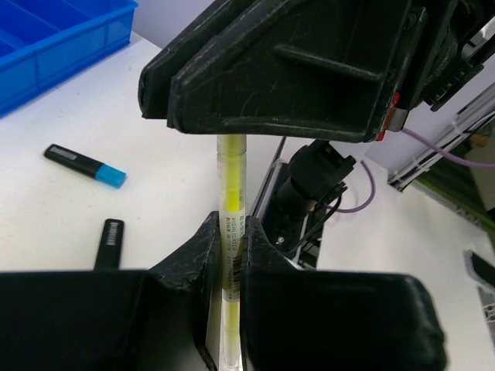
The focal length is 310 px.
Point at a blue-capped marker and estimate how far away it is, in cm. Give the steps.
Position in the image: (76, 161)
Edges: (47, 149), (123, 181)
Size in the image = √((123 − 47)² + (181 − 149)²) = 82 px
Real size ≈ 10.6 cm
Depth = focal length × real size ÷ size in the image = 310 × 10.6 ÷ 82 = 40.1 cm
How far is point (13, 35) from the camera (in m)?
0.501
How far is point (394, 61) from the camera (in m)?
0.111
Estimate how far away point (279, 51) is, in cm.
8.7
